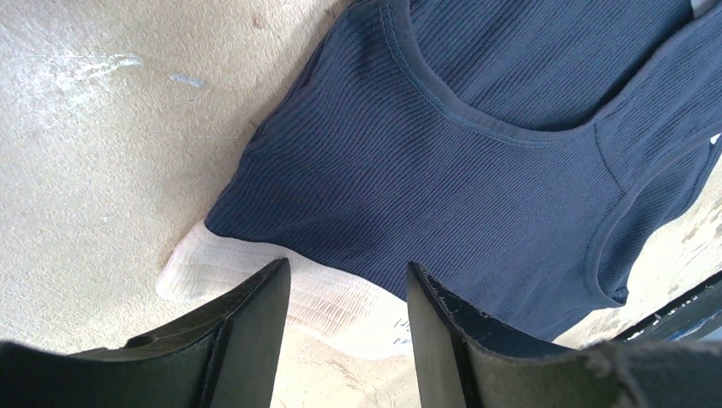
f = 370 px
pixel (689, 291) range from camera (m) ... 0.354
pixel (338, 29) range from camera (m) ... 0.112
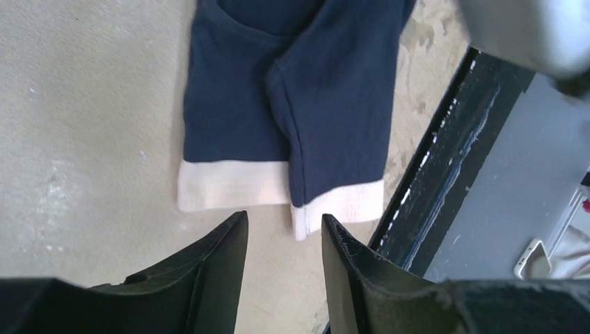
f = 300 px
pixel (468, 120) range from camera (m) ... 0.345
pixel (481, 54) range from camera (m) ... 0.325
